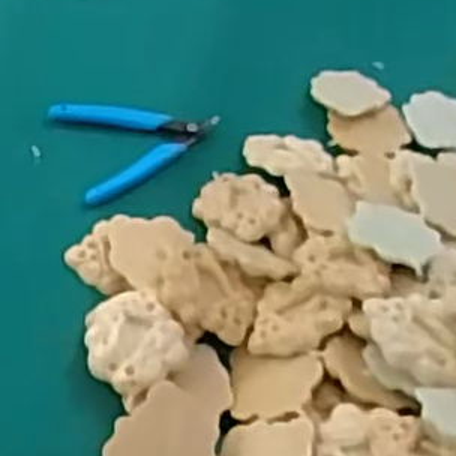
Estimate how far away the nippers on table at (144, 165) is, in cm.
69.4
